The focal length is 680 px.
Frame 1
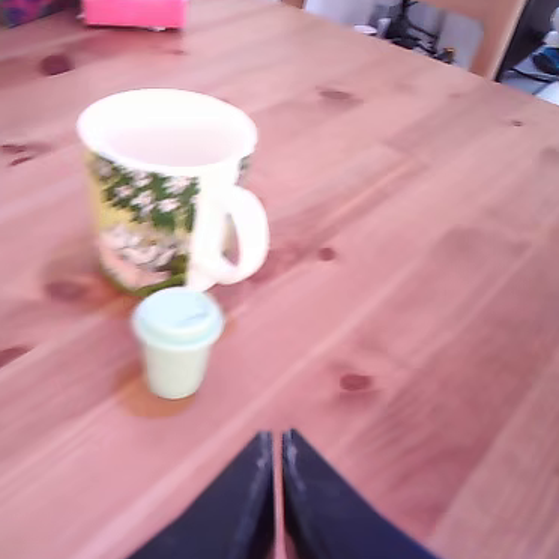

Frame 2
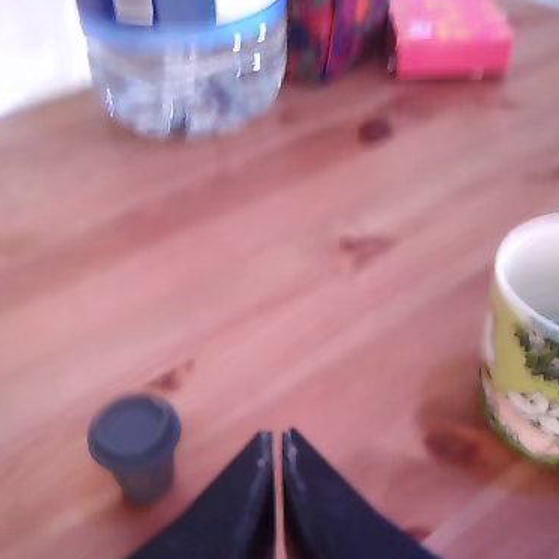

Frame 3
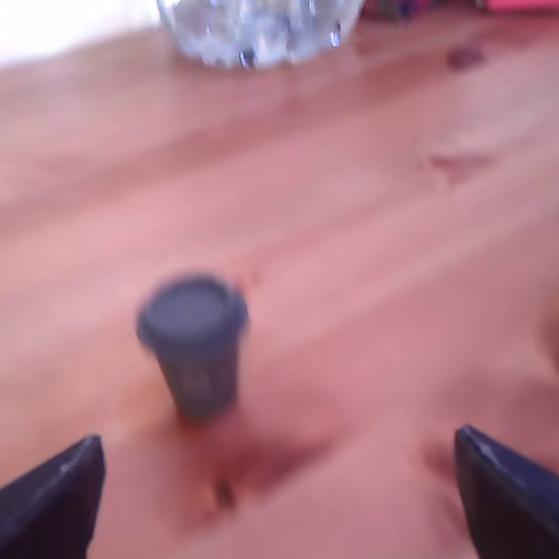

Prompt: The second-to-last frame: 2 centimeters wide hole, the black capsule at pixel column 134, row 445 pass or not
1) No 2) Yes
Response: 1

